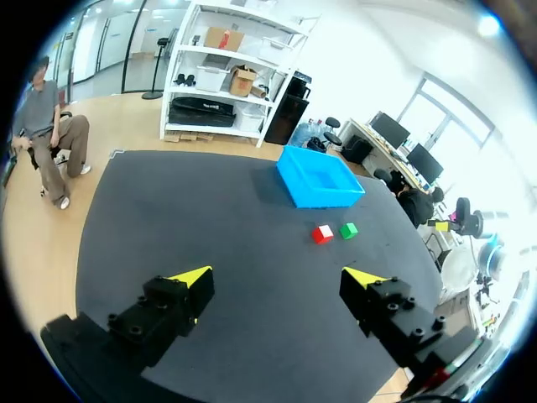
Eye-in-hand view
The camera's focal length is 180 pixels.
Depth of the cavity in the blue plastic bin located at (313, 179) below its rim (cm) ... 6.6
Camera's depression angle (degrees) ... 41
